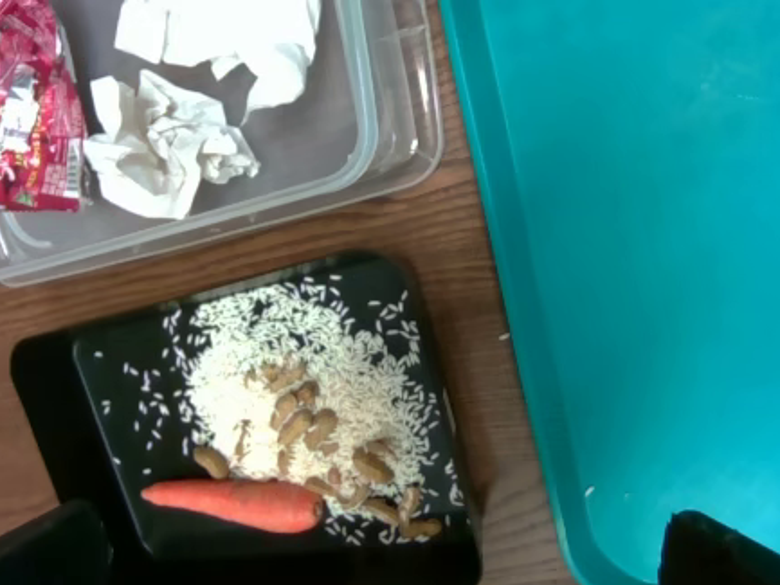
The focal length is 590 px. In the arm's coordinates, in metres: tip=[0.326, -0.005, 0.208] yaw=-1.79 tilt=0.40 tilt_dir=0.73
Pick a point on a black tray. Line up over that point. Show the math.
Black tray: pixel (193, 558)
Going straight down, the gripper lands at: (519, 307)
Offset right in the image ≈ -0.212 m
Offset up in the image ≈ -0.196 m
Image right, in the arm's axes = (cos(yaw), sin(yaw)) = (cos(-1.79), sin(-1.79)) = (-0.217, -0.976)
Image up, in the arm's axes = (-sin(yaw), cos(yaw)) = (0.976, -0.217)
Move = offset right × image right + offset up × image up = -0.212 × (-0.217, -0.976) + (-0.196) × (0.976, -0.217) = (-0.145, 0.249) m
New position = tip + move = (0.326, -0.005) + (-0.145, 0.249) = (0.181, 0.244) m
Length of the move = √((-0.145)² + 0.249²) = 0.288 m
Lined up already (within 0.02 m)? 0.288 ≥ 0.02, so no
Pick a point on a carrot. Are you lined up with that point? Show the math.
Carrot: pixel (278, 506)
Going straight down, the gripper lands at: (519, 307)
Offset right in the image ≈ -0.131 m
Offset up in the image ≈ -0.129 m
Image right, in the arm's axes = (cos(yaw), sin(yaw)) = (cos(-1.79), sin(-1.79)) = (-0.217, -0.976)
Image up, in the arm's axes = (-sin(yaw), cos(yaw)) = (0.976, -0.217)
Move = offset right × image right + offset up × image up = -0.131 × (-0.217, -0.976) + (-0.129) × (0.976, -0.217) = (-0.097, 0.156) m
New position = tip + move = (0.326, -0.005) + (-0.097, 0.156) = (0.229, 0.151) m
Length of the move = √((-0.097)² + 0.156²) = 0.184 m
Lined up (within 0.02 m)? 0.184 ≥ 0.02, so no
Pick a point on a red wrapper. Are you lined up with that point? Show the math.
Red wrapper: pixel (36, 132)
Going straight down, the gripper lands at: (519, 307)
Offset right in the image ≈ -0.272 m
Offset up in the image ≈ 0.085 m
Image right, in the arm's axes = (cos(yaw), sin(yaw)) = (cos(-1.79), sin(-1.79)) = (-0.217, -0.976)
Image up, in the arm's axes = (-sin(yaw), cos(yaw)) = (0.976, -0.217)
Move = offset right × image right + offset up × image up = -0.272 × (-0.217, -0.976) + 0.085 × (0.976, -0.217) = (0.142, 0.247) m
New position = tip + move = (0.326, -0.005) + (0.142, 0.247) = (0.468, 0.242) m
Length of the move = √(0.142² + 0.247²) = 0.285 m
Lined up (within 0.02 m)? 0.285 ≥ 0.02, so no
